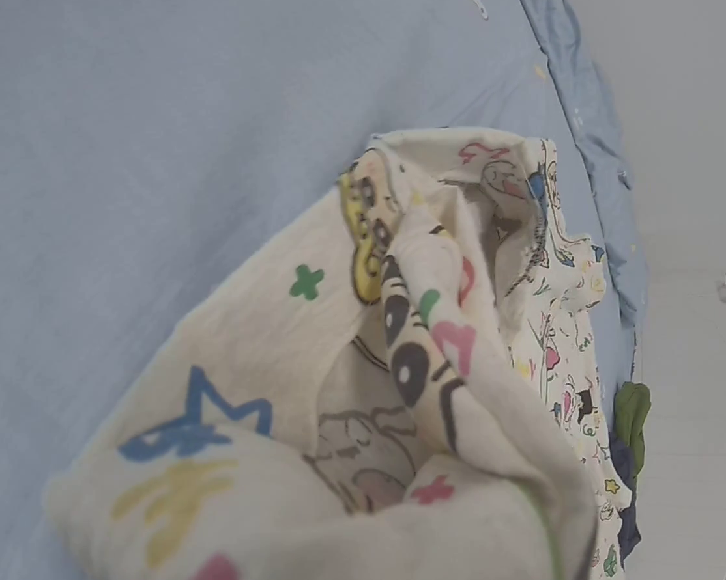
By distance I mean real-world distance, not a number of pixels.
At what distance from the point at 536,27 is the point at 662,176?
1423 mm

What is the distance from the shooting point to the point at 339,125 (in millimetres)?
121

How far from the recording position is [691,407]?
0.708 meters

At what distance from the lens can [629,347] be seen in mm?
865

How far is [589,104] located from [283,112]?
662 mm

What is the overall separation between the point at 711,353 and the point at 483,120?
127.2 cm

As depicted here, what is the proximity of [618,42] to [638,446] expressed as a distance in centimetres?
149.4

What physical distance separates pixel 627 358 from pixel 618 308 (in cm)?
24.0

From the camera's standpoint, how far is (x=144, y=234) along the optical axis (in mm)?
75

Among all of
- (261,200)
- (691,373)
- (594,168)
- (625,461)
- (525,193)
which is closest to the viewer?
(261,200)

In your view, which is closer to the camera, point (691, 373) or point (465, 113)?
point (465, 113)

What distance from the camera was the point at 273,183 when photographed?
10.1 cm

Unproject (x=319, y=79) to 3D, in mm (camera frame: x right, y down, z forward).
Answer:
(-18, -78, 117)

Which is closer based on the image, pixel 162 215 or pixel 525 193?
pixel 162 215

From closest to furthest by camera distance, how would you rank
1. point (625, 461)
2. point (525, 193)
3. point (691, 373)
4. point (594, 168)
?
1. point (525, 193)
2. point (625, 461)
3. point (594, 168)
4. point (691, 373)

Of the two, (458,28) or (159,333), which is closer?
(159,333)

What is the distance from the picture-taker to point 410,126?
151 mm

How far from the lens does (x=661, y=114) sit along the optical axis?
1029 millimetres

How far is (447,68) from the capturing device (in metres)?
0.188

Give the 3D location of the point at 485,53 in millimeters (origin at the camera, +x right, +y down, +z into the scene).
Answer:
(95, -206, 247)

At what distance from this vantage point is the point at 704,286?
954 millimetres

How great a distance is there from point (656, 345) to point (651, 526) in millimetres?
670

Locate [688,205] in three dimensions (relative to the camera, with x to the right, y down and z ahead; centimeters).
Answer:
(161.8, -49.5, 122.1)
